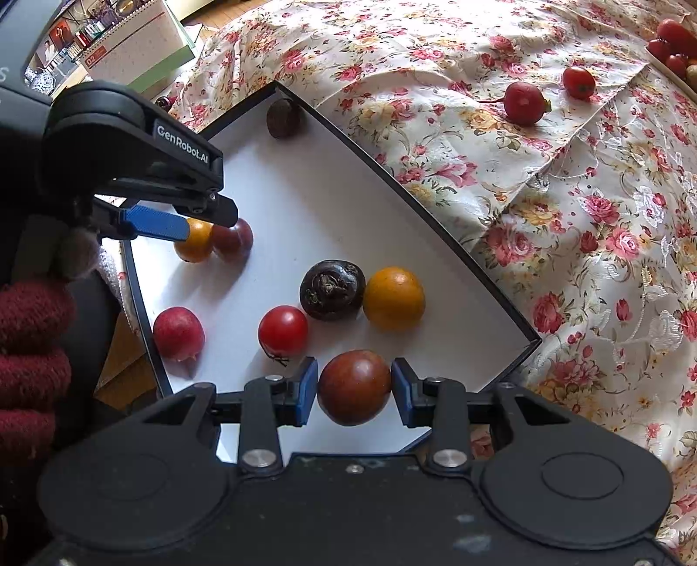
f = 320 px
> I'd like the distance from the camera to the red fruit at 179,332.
8.2 inches
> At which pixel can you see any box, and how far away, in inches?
331,183, 10.0 inches
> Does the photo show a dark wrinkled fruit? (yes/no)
Yes
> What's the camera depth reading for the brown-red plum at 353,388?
4.5 inches
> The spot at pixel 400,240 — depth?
8.8 inches
